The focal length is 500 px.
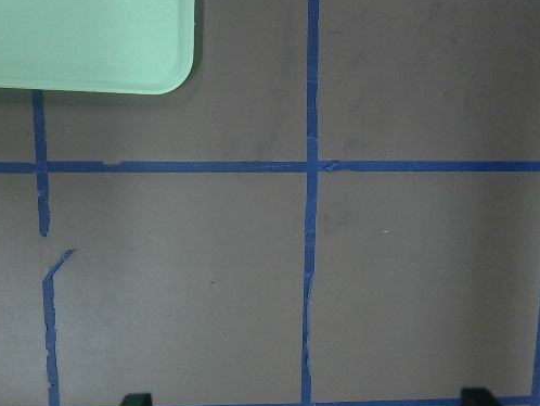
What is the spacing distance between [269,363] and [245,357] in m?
0.024

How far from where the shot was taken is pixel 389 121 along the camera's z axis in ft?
1.528

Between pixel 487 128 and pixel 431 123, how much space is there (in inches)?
2.14

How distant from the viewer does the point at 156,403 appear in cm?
47.9

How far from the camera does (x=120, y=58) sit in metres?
0.440

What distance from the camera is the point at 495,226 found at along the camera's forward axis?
0.484m

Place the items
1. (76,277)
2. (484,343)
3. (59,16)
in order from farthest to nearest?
(484,343) > (76,277) > (59,16)

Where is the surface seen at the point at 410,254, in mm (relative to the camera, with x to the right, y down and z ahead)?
(134, 49, 481)

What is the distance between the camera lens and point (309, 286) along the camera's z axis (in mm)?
477

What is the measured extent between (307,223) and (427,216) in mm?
115

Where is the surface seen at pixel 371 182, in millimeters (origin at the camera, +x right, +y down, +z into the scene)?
(94, -19, 471)

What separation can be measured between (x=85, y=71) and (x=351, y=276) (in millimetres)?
304

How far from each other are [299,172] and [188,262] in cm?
13.3

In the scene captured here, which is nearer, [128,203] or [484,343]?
[128,203]

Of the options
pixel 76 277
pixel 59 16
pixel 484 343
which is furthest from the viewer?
pixel 484 343

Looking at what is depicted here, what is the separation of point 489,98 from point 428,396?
0.969 ft

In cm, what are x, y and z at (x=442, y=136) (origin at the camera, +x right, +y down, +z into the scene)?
(16.0, -6.2, 47.1)

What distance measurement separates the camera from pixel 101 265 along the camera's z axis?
46.0 cm

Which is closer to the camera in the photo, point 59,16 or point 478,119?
point 59,16

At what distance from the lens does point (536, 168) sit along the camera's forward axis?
481 millimetres

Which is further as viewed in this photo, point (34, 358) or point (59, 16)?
point (34, 358)

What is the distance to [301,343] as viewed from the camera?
1.585 ft

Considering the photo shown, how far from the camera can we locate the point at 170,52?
442 millimetres
